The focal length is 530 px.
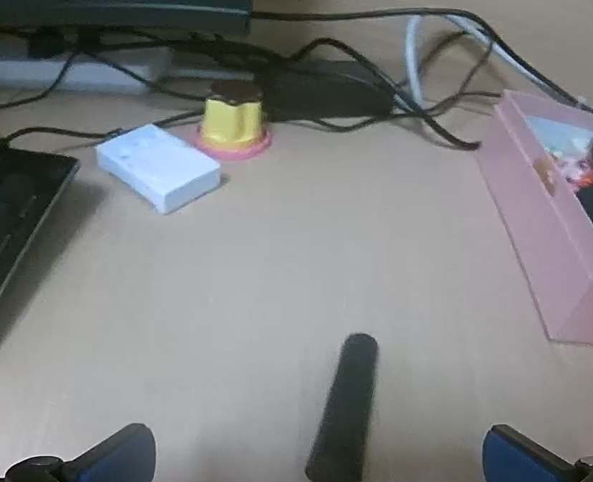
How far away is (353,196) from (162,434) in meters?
0.208

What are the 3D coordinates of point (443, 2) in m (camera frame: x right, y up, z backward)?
(0.128, 0.217, -0.436)

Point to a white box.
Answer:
[160,166]

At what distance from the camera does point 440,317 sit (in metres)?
0.285

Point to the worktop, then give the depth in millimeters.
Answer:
(201, 272), 287 millimeters

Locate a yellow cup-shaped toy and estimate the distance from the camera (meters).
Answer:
(235, 120), 0.362 meters

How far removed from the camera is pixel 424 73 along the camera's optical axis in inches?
18.81

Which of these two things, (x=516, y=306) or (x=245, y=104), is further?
(x=245, y=104)

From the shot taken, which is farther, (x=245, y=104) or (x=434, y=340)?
(x=245, y=104)

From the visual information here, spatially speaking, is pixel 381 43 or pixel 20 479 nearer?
pixel 20 479

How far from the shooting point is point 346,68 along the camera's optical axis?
443mm

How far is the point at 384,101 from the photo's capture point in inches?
17.54

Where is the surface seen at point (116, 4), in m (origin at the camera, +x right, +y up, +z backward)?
(-0.121, 0.162, -0.322)

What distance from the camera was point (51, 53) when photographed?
42.3 centimetres

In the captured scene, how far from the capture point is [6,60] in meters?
0.420

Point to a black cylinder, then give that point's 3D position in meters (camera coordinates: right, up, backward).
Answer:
[346, 413], at (0.021, -0.072, -0.217)

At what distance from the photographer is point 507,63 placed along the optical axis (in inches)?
17.88

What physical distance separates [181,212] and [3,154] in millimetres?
116

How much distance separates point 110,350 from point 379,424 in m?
0.131

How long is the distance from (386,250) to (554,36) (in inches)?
11.77

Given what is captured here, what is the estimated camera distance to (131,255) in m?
0.290
